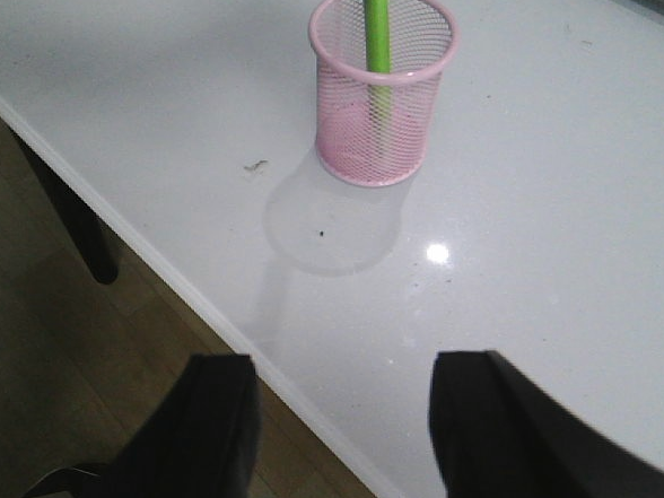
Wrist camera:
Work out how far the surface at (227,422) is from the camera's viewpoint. 90 mm
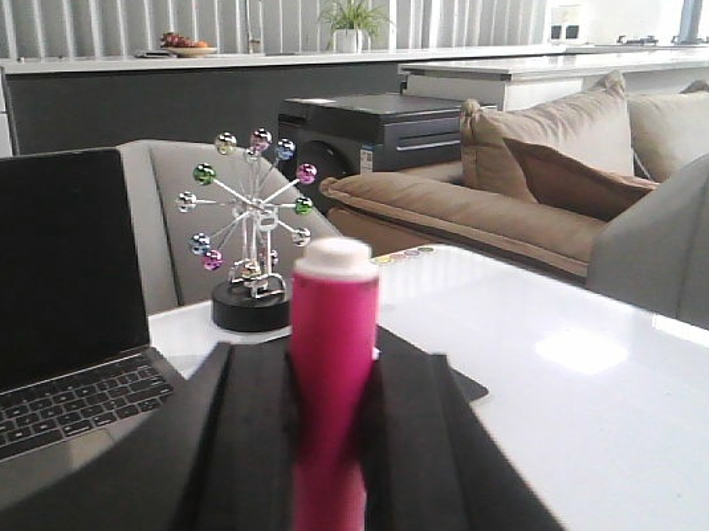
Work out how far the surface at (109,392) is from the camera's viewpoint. 580 mm
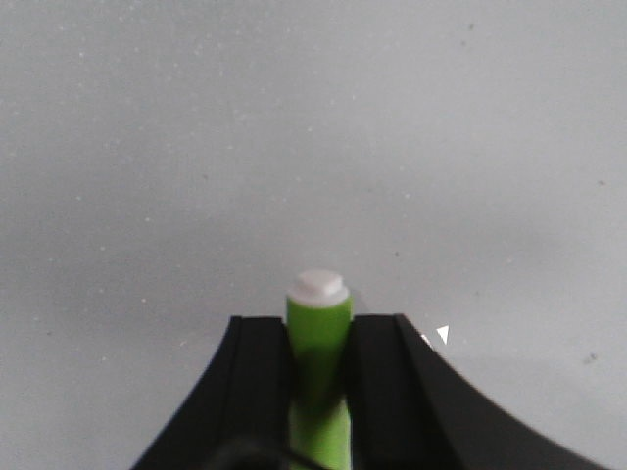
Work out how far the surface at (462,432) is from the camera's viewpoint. 72 mm
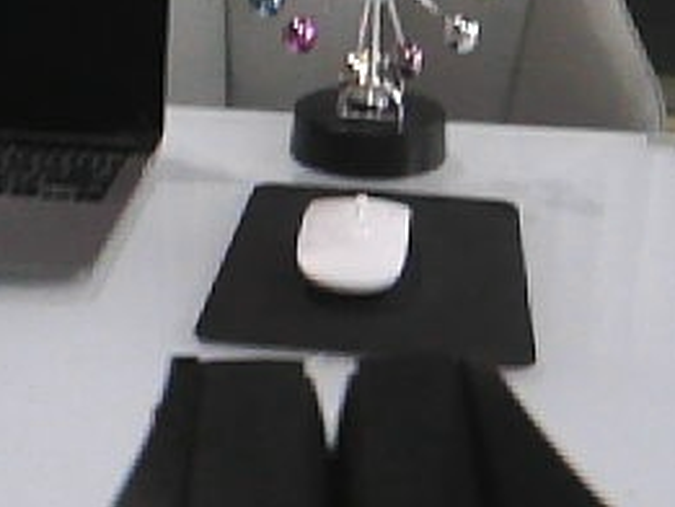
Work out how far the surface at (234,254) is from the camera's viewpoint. 695 mm
